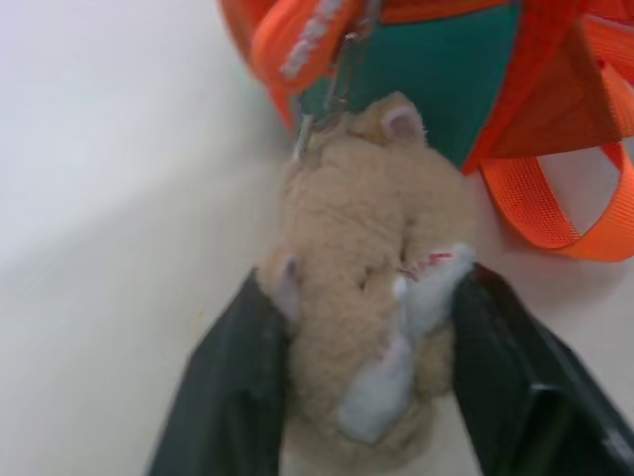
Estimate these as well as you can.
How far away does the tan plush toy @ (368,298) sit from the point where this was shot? 74 mm
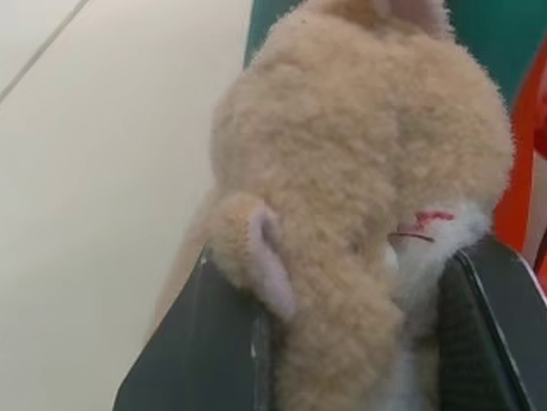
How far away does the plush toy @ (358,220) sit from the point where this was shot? 79 mm
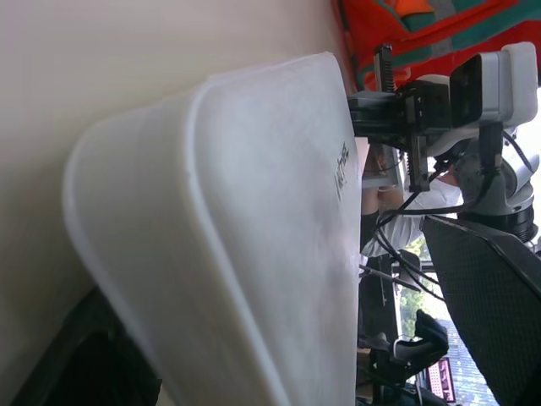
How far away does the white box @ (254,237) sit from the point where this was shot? 68 mm
